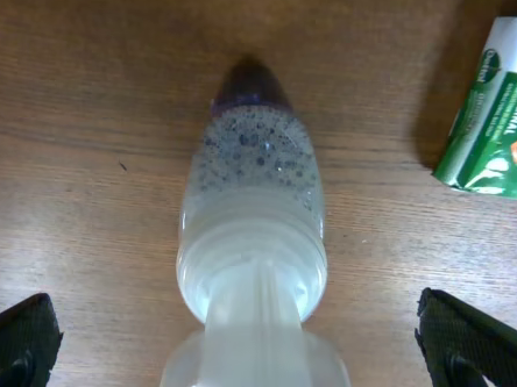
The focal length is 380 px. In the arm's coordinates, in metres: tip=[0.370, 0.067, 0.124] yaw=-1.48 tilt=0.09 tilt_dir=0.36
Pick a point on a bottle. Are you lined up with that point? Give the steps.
Bottle: at (253, 257)
Where the gripper would land: (246, 152)
Error right in the image ≈ 0.003 m
Error up in the image ≈ 0.015 m (as if seen from straight overhead; perspective puts the point's pixel below the landing spot)
Image right, in the arm's axes = (cos(yaw), sin(yaw)) = (cos(-1.48), sin(-1.48)) = (0.091, -0.996)
Image up, in the arm's axes = (-sin(yaw), cos(yaw)) = (0.996, 0.091)
Move = error right × image right + error up × image up = 0.003 × (0.091, -0.996) + 0.015 × (0.996, 0.091) = (0.015, -0.002) m
Goal = tip + move = (0.370, 0.067) + (0.015, -0.002) = (0.385, 0.065) m
Distance to move = √(0.015² + (-0.002)²) = 0.015 m
Lined up (within 0.02 m)? 0.015 < 0.02, so yes
